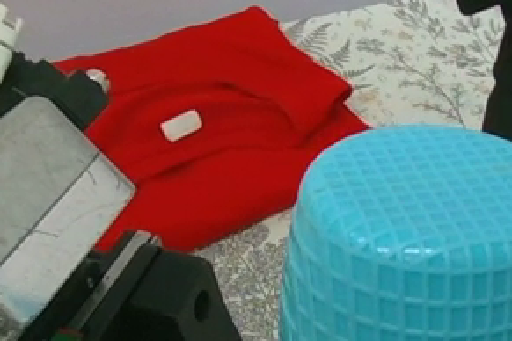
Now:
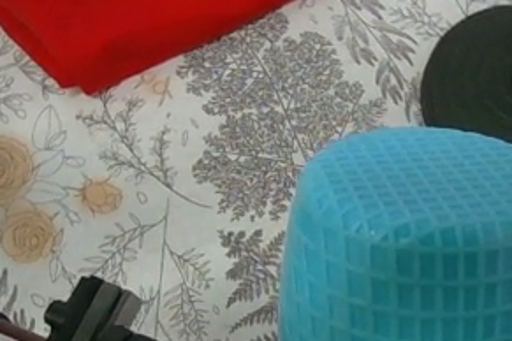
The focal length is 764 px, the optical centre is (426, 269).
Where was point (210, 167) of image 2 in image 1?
out of view
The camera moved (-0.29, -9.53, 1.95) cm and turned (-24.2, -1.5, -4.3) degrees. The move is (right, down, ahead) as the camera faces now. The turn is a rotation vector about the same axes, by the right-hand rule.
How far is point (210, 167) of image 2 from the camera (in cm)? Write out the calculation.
In image 1: out of view, so can't triangulate
Estimated depth ≈ 39.6 cm
